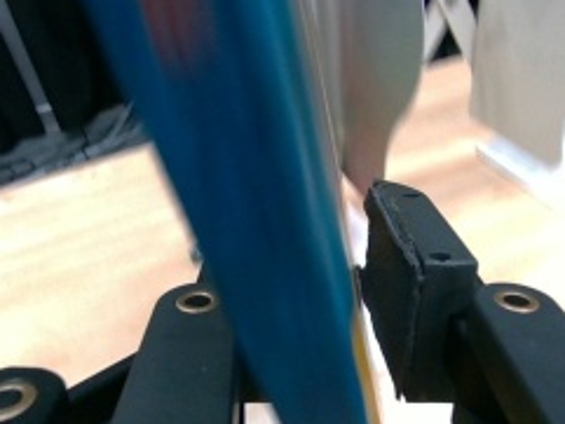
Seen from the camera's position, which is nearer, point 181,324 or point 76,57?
point 181,324

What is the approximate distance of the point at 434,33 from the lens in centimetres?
29.6

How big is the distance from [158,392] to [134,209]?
277 millimetres

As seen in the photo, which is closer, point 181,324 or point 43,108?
point 181,324

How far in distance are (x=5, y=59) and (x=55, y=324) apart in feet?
6.471

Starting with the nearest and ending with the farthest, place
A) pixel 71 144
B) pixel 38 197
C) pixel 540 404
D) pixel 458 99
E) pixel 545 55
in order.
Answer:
pixel 540 404 < pixel 545 55 < pixel 38 197 < pixel 458 99 < pixel 71 144

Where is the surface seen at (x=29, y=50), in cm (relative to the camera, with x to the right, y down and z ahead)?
(-90.8, -57.9, 187.6)

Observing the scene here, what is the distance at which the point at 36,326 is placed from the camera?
0.819 feet

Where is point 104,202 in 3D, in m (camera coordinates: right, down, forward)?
(-0.116, -0.006, 0.336)

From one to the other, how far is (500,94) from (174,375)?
0.288 meters

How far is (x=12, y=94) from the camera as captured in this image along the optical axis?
6.418 ft

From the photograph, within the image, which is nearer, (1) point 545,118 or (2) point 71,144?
(1) point 545,118

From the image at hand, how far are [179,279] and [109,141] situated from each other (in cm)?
177.7

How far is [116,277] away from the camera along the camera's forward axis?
273 mm

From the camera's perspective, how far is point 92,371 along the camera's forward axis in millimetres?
222

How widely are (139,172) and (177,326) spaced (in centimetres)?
30.6

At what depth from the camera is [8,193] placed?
365 millimetres

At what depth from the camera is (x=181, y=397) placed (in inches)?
2.33

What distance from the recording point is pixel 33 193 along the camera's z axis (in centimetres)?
36.0

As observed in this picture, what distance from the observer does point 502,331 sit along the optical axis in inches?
2.74

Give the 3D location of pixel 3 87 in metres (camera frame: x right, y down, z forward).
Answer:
(-1.031, -0.457, 1.926)

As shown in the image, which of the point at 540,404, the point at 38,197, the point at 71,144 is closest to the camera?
the point at 540,404

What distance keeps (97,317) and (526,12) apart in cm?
26.6
